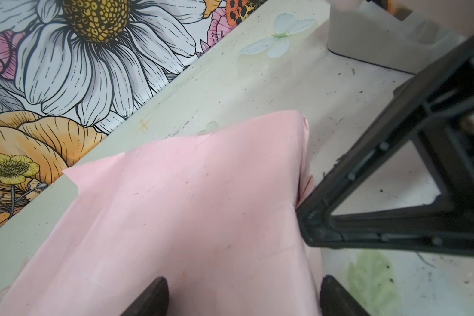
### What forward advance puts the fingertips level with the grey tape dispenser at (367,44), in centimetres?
18.4

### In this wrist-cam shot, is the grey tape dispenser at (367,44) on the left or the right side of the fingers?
right

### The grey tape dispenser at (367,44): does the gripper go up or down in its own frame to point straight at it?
up

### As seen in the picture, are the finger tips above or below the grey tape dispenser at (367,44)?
below

